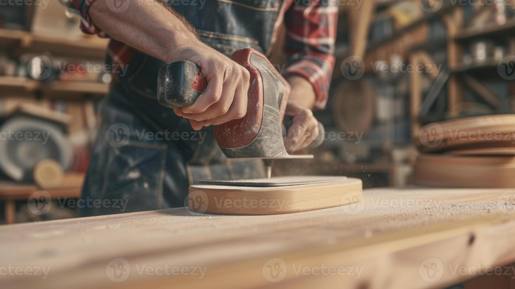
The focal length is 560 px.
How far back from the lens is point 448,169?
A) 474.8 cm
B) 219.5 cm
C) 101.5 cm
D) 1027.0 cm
C

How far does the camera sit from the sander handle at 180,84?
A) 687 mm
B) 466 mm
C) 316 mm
A

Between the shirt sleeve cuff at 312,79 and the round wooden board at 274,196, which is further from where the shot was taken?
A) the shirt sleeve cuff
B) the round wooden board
A

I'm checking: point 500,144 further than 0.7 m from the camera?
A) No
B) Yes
B

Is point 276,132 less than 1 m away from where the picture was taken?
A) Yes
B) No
A

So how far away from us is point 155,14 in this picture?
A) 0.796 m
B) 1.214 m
A

